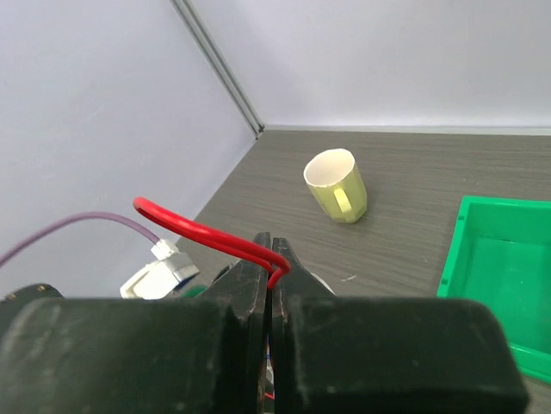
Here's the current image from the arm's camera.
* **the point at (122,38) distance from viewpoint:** 67.7 cm.
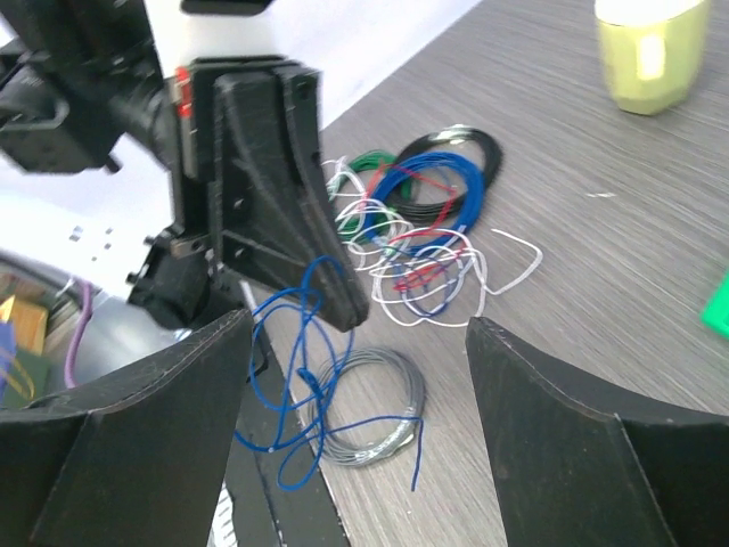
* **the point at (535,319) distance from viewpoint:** 39.5 cm.
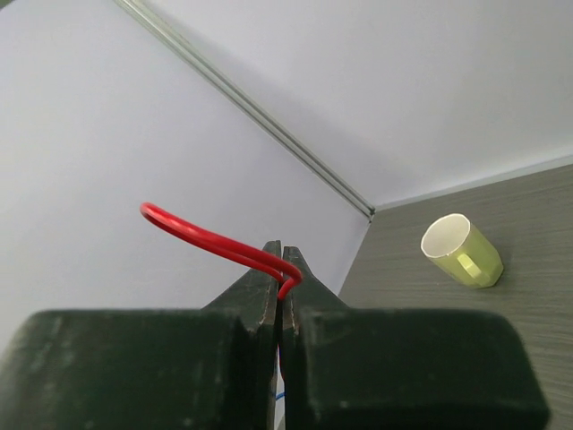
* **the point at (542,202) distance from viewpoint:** 56.5 cm.
